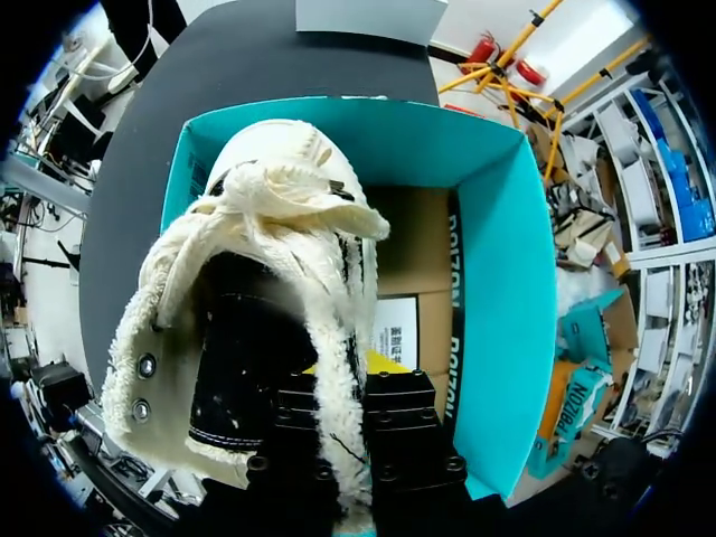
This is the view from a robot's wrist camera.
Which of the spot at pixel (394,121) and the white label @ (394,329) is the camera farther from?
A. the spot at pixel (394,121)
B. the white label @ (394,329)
B.
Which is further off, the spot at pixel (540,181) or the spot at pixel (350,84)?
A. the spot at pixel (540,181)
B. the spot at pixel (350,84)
B.
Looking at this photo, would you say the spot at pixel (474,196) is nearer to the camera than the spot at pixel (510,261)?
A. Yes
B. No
B.
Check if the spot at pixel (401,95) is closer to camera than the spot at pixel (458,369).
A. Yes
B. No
B.
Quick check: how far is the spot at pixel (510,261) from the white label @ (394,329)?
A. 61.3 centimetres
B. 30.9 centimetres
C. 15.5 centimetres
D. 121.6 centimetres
C.
